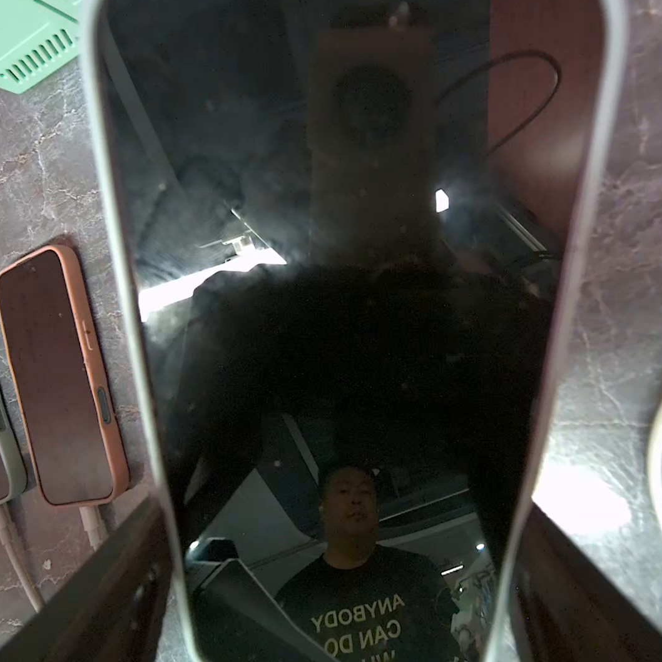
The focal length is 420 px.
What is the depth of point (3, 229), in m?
0.294
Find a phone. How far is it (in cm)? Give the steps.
Position in the image: (52, 348)
Opposite edges: (30, 254), (89, 504)
Size in the image = sqrt((89 - 30)^2 + (504 - 254)^2) = 257 px
Actual size: about 15.0 cm
Distance = focal length * actual size / size in the image = 420 * 15.0 / 257 = 24.5 cm
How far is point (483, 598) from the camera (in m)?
0.090
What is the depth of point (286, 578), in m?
0.095
